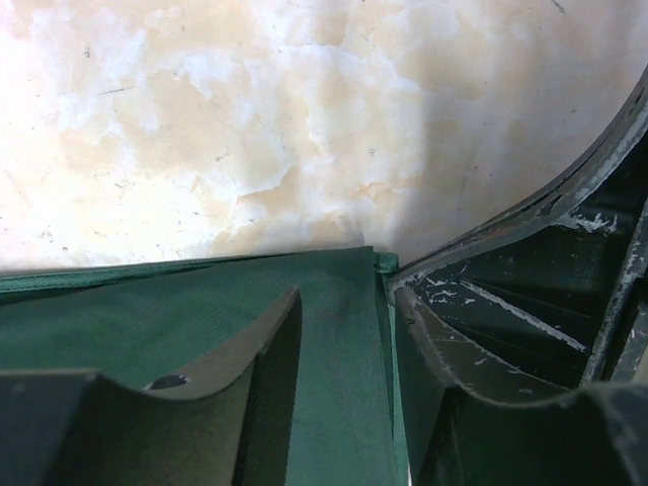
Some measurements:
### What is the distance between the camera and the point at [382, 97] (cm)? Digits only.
17.2

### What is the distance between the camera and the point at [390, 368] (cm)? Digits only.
19.9

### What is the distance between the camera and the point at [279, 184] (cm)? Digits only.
18.2

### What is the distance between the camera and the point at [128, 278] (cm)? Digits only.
19.4

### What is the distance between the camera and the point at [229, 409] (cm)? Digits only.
6.2

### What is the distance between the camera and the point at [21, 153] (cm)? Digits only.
18.4

